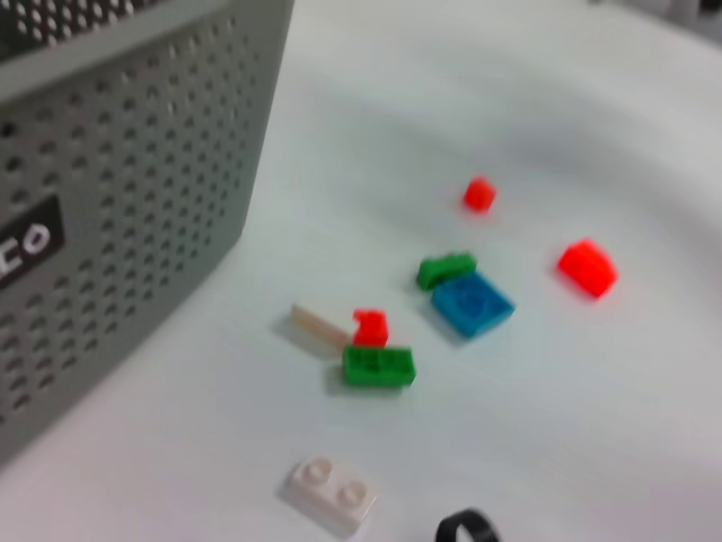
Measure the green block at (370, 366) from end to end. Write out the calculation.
Physical size ≈ 3.3 cm
Edge pixels: (342, 365), (415, 369)
Size in the image = √((415 - 342)² + (369 - 365)²) = 73 px
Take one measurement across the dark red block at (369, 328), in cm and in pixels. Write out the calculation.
Physical size ≈ 1.4 cm
Edge pixels: (359, 328), (387, 328)
Size in the image = 387 - 359 = 28 px
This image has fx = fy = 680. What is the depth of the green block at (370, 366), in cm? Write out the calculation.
Depth = focal length × physical size / size in the image = 680 × 3.3 / 73 = 30.7 cm
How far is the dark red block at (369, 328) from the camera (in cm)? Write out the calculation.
Depth = focal length × physical size / size in the image = 680 × 1.4 / 28 = 34.0 cm
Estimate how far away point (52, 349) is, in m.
0.23
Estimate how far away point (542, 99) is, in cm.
56.2
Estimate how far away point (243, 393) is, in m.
0.30
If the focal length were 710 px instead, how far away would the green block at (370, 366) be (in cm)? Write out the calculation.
Depth = focal length × physical size / size in the image = 710 × 3.3 / 73 = 32.1 cm
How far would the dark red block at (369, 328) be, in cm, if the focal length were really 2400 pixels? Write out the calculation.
Depth = focal length × physical size / size in the image = 2400 × 1.4 / 28 = 120.0 cm
